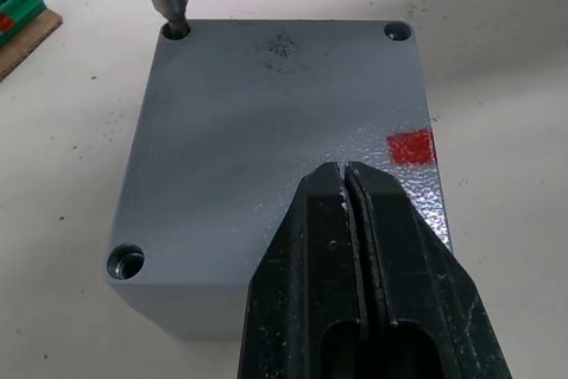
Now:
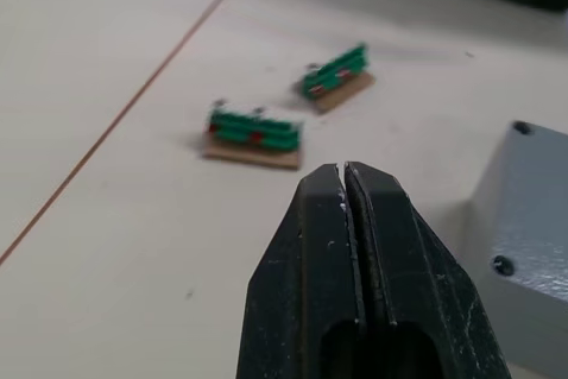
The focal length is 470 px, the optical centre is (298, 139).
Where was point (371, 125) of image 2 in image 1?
[57, 82]
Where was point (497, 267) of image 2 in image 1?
[118, 268]
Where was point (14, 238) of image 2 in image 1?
out of view
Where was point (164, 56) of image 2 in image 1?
out of view
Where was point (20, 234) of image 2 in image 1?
out of view
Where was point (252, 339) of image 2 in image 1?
on the gripper
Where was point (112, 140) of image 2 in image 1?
out of view
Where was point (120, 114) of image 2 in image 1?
out of view
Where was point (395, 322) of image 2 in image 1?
on the gripper
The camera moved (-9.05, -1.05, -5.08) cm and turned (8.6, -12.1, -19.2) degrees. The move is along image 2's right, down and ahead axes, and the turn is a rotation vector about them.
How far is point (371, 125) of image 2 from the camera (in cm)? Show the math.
Same point in image 1: (57, 82)
Lens distortion: small
With the camera's turn undone = (57, 82) rotated by (-8.6, 12.1, 19.2) degrees = (190, 100)
Disparity in x = 190 - 371 = -181 px
Pixels from centre = 190 - 298 = -108 px
Depth = (focal length * move right - pixels from centre * move ahead) / disparity = (470 * (-9.05) - (-108) * (-5.08)) / (-181) = (-4253.5 - 548.64) / (-181) = -4802.14 / (-181) = 26.5 cm
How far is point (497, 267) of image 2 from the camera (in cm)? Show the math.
Same point in image 1: (118, 268)
Lens distortion: small
With the camera's turn undone = (118, 268) rotated by (-8.6, 12.1, 19.2) degrees = (176, 285)
Disparity in x = 176 - 497 = -321 px
Pixels from centre = 176 - 298 = -122 px
Depth = (focal length * move right - pixels from centre * move ahead) / disparity = (470 * (-9.05) - (-122) * (-5.08)) / (-321) = (-4253.5 - 619.76) / (-321) = -4873.26 / (-321) = 15.2 cm
